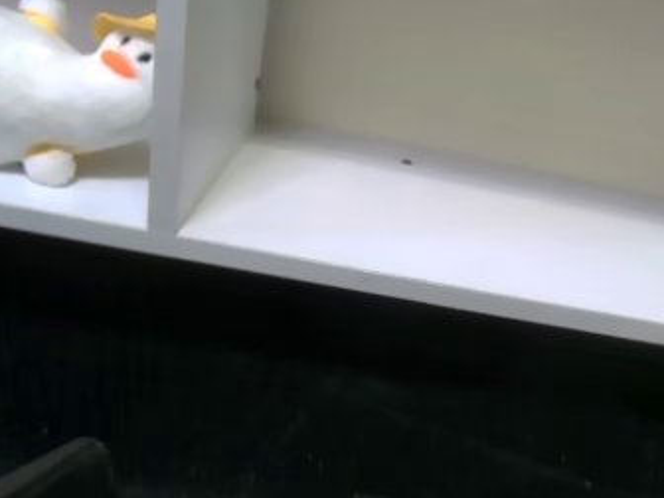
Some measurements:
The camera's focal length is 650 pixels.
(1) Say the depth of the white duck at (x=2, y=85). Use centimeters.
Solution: Somewhere near 31.4 cm.
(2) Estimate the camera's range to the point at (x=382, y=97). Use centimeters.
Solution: I'd say 45.8 cm.
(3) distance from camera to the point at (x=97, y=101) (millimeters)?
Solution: The point at (x=97, y=101) sits about 316 mm away.
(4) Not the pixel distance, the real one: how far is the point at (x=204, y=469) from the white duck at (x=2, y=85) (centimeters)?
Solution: Around 19.7 cm.
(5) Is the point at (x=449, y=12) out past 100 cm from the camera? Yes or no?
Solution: no
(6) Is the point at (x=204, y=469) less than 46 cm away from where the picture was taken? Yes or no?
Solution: yes
